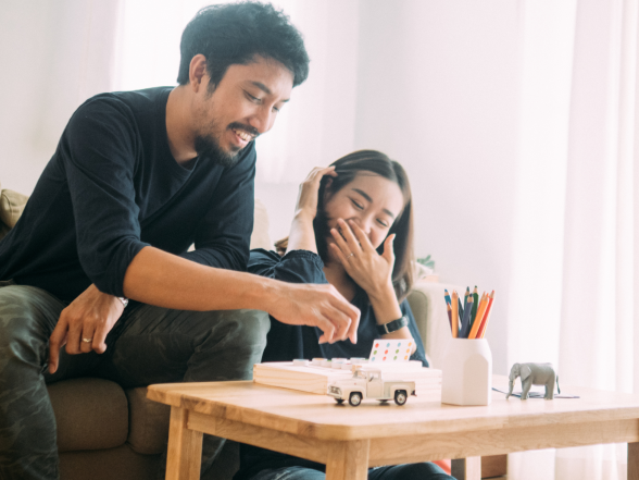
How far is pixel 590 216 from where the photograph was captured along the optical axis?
6.66ft

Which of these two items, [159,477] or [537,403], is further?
[159,477]

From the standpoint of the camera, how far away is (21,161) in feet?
8.50

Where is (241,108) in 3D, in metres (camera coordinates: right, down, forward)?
(-0.15, -0.26, 1.41)

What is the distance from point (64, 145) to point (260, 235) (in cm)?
85

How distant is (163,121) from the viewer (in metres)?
1.49

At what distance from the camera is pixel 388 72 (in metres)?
3.29

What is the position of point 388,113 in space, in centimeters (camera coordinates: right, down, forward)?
(32, -59, 328)

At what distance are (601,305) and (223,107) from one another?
1232 mm

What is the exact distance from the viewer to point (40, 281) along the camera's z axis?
1.45m

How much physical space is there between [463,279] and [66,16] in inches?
71.3

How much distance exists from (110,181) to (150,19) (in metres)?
1.73

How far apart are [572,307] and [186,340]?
1.20 metres

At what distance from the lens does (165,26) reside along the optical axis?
2816 millimetres

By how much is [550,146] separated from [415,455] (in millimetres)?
1632

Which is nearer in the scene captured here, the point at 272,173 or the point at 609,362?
the point at 609,362

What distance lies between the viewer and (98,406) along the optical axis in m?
1.43

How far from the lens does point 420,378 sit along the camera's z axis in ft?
3.36

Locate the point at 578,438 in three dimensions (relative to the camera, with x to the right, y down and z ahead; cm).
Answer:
(37, 28, 100)

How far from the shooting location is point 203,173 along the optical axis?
1.55 m

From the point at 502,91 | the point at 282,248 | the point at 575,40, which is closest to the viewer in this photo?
the point at 282,248

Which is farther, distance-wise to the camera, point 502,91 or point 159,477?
point 502,91

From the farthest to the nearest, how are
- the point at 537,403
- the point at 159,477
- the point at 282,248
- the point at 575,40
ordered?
the point at 575,40 > the point at 282,248 > the point at 159,477 > the point at 537,403
